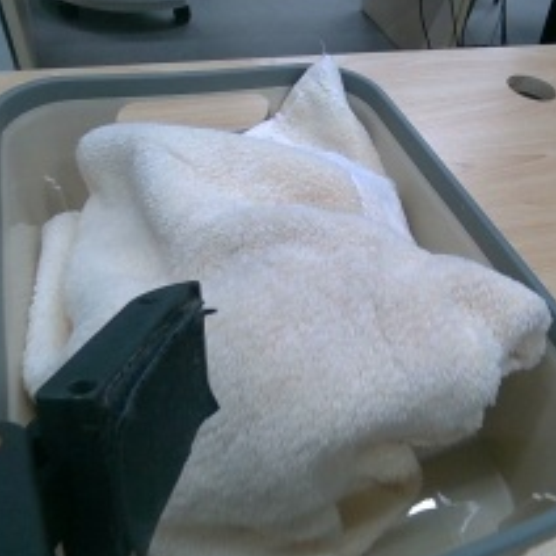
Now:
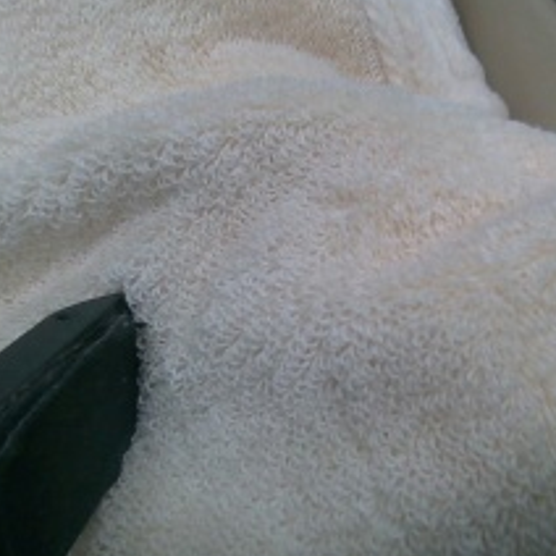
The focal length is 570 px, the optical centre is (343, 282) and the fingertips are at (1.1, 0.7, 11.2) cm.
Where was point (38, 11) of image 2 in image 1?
[213, 177]
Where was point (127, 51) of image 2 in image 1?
[249, 197]
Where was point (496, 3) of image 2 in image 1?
[422, 212]
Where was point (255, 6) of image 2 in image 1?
[310, 189]
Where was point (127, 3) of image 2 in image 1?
[252, 179]
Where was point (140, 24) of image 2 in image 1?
[257, 188]
